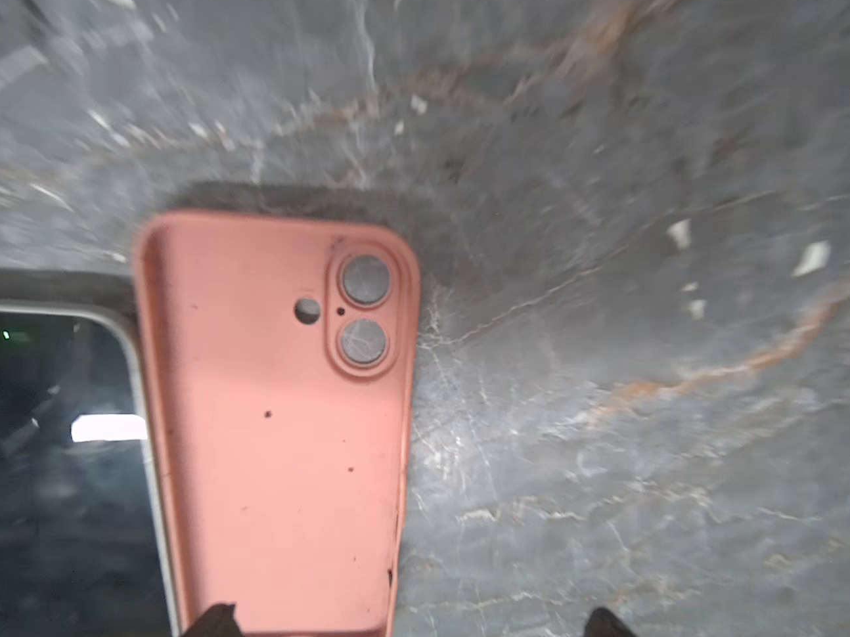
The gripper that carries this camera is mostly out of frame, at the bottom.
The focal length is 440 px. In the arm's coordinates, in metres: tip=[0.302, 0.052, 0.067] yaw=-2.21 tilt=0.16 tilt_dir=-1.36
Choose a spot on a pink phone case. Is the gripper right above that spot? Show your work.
Pink phone case: pixel (279, 408)
Spot straight below the gripper: (402, 469)
Offset right in the image ≈ -0.040 m
Offset up in the image ≈ 0.023 m
Image right, in the arm's axes = (cos(yaw), sin(yaw)) = (cos(-2.21), sin(-2.21)) = (-0.597, -0.803)
Image up, in the arm's axes = (-sin(yaw), cos(yaw)) = (0.803, -0.597)
Move = offset right × image right + offset up × image up = -0.040 × (-0.597, -0.803) + 0.023 × (0.803, -0.597) = (0.042, 0.018) m
New position = tip + move = (0.302, 0.052) + (0.042, 0.018) = (0.344, 0.070) m
Length of the move = √(0.042² + 0.018²) = 0.046 m
Lined up (within 0.02 m)? 0.046 ≥ 0.02, so no
